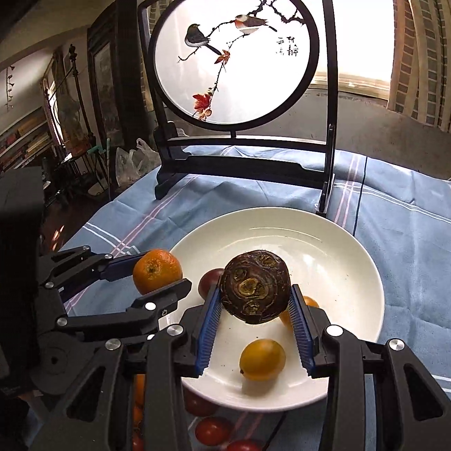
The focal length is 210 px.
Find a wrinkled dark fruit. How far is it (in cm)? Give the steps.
Position in the image: (255, 282)
Edges: (252, 251), (258, 323)
Span in pixels = sqrt((258 - 252)^2 + (323 - 251)^2) = 72 px
True span: about 4.0 cm
Distance = focal length * true span / span in pixels = 210 * 4.0 / 72 = 11.7 cm
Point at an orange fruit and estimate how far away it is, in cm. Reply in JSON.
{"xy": [159, 268], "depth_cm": 15.5}
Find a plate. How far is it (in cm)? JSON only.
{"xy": [332, 268], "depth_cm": 24.7}
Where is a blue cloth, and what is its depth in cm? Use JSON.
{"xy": [434, 240], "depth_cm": 26.5}
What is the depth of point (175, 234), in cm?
33.1
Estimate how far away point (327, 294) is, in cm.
22.4
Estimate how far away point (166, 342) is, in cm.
6.7
